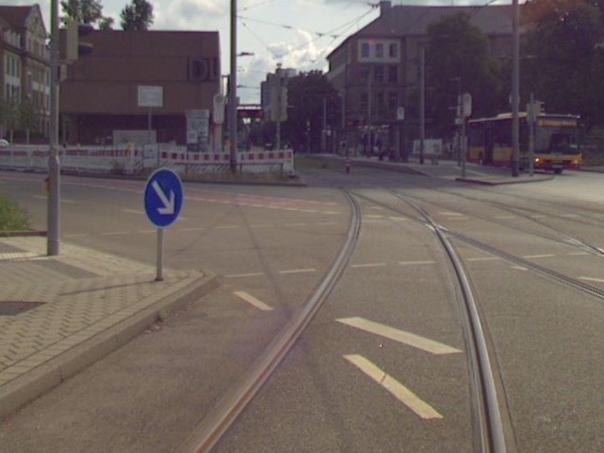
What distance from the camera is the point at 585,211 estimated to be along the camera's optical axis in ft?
71.1

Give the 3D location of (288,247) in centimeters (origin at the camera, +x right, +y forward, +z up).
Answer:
(-20, 1367, -28)

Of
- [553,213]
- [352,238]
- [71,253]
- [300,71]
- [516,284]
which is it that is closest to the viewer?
[516,284]

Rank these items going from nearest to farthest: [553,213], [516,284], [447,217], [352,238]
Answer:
[516,284], [352,238], [447,217], [553,213]

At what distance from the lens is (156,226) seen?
1723 cm

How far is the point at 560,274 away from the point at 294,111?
28.0m

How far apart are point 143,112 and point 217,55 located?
5229 millimetres

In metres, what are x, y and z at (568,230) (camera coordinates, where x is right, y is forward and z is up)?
(4.76, 16.51, -0.06)

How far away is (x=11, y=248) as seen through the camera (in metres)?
13.0

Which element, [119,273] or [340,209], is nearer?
[119,273]

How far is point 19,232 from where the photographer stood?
14506 mm

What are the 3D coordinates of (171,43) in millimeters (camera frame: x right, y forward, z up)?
(-7323, 51081, 10049)

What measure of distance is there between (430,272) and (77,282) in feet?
13.0

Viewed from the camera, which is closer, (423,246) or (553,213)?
(423,246)

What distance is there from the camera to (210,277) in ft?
33.7

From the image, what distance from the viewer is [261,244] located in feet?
45.9

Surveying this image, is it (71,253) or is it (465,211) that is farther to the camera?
(465,211)

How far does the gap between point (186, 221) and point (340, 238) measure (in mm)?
4422

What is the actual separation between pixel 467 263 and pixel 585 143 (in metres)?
34.2

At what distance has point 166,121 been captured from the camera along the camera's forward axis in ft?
182

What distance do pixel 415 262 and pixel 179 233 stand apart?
17.9 ft

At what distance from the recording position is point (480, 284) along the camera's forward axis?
986 cm

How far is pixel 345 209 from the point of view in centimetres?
2152
